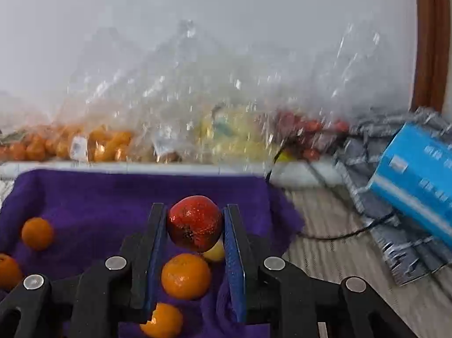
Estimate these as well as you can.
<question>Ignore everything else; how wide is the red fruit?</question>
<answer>2.4 cm</answer>
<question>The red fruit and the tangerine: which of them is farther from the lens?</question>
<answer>The tangerine, I'd say.</answer>
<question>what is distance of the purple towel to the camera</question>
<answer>I'd estimate 32.4 cm.</answer>
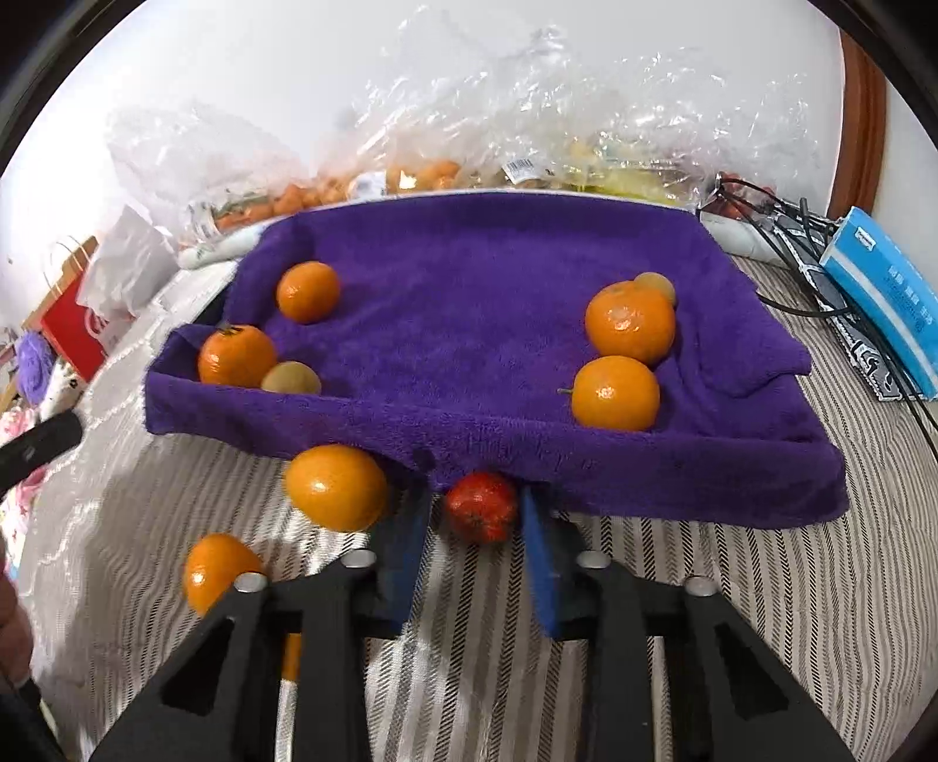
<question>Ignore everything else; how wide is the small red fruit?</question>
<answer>2.3 cm</answer>
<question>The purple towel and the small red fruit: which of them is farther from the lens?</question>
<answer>The purple towel, I'd say.</answer>
